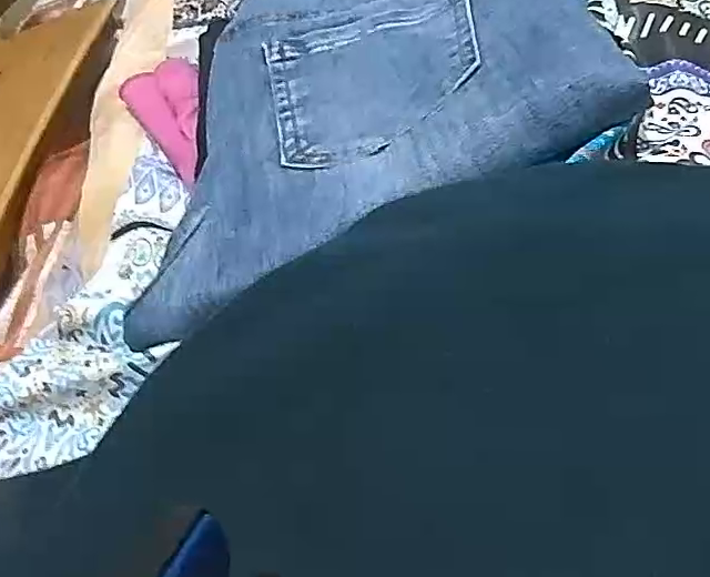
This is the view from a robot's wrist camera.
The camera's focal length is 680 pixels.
From where this photo was taken, how far away is the surface at x=110, y=231?
Answer: Roughly 40.2 cm
how much farther is the surface at x=151, y=201 compared to the surface at x=174, y=481
Answer: Roughly 22.9 cm
Measure the straight-line distance from the surface at x=42, y=443 to the surface at x=151, y=201.
Answer: Roughly 16.2 cm
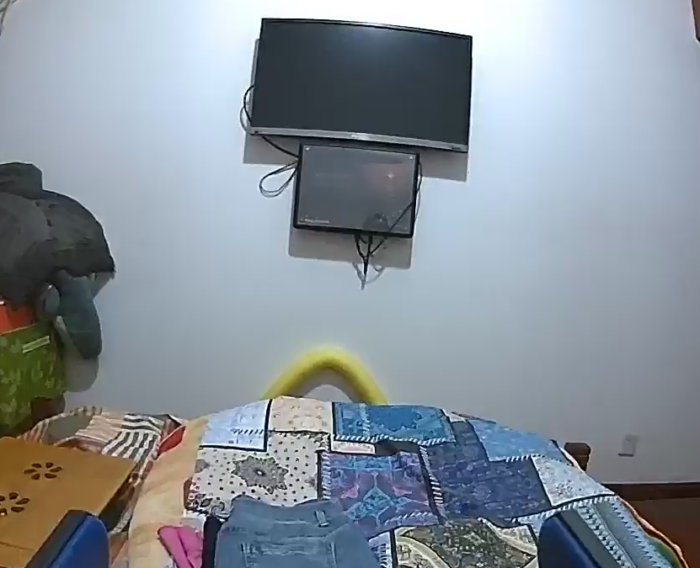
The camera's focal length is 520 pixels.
From where this photo was taken, how far away is the patchwork bed cover at x=455, y=484?
Answer: Roughly 87.6 cm
Measure the straight-line distance from the surface at x=354, y=163 to the patchwork bed cover at x=455, y=484.
Answer: Roughly 112.3 cm
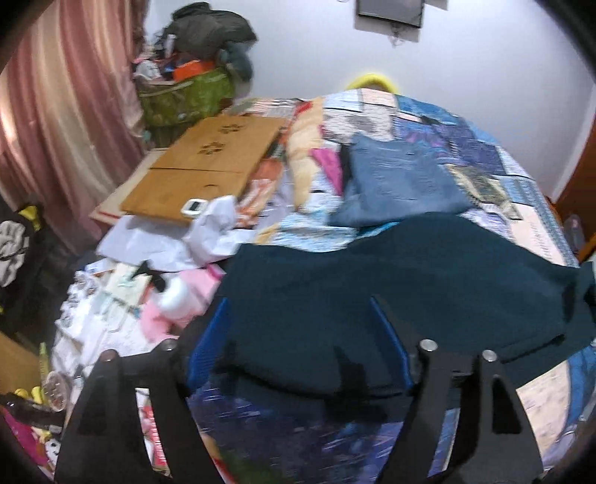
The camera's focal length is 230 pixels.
From where this photo was taken, how far away is the patchwork quilt at x=466, y=148?
Answer: Roughly 56.4 cm
Measure the straight-line distance from the surface at x=421, y=140 to the patchwork quilt at x=466, y=148.
Answer: Roughly 16.8 cm
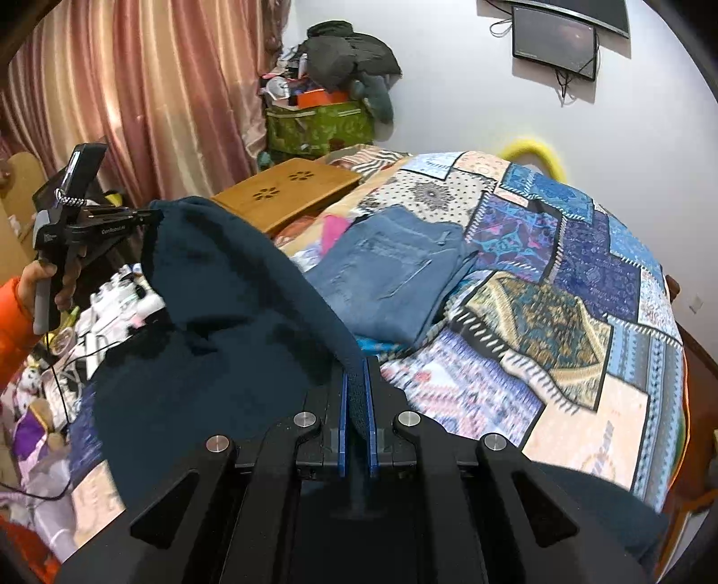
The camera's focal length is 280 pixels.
From where this photo was taken, how far away is the surface at x=264, y=130?
Answer: Roughly 155.1 cm
Measure the straight-line distance from the surface at x=384, y=303 to the green bag at x=321, y=126.
Answer: Roughly 136.8 cm
